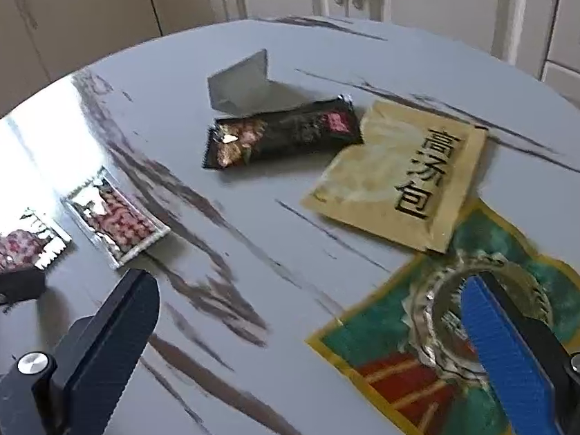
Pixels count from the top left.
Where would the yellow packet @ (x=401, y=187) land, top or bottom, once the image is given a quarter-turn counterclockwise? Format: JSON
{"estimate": "top"}

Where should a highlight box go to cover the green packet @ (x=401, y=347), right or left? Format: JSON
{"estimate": "right"}

